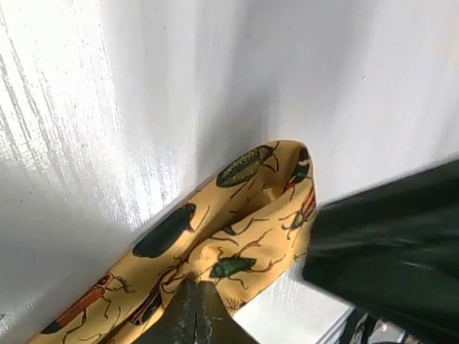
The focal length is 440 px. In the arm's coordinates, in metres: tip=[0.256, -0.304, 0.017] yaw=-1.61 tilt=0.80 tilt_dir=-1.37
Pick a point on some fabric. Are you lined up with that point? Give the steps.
Fabric: at (239, 230)
Going straight down, the gripper lands at: (178, 269)
Offset right in the image: about 0.013 m
Offset up in the image: about 0.019 m
Image right, in the arm's axes = (cos(yaw), sin(yaw)) = (cos(-1.61), sin(-1.61)) = (-0.039, -0.999)
Image up, in the arm's axes = (-sin(yaw), cos(yaw)) = (0.999, -0.039)
Move = offset right * image right + offset up * image up = 0.013 * (-0.039, -0.999) + 0.019 * (0.999, -0.039) = (0.018, -0.014) m
New position = tip + move = (0.256, -0.304) + (0.018, -0.014) = (0.274, -0.318) m
Distance to move = sqrt(0.018^2 + (-0.014)^2) = 0.023 m
Lined up (within 0.02 m)? 0.023 >= 0.02, so no
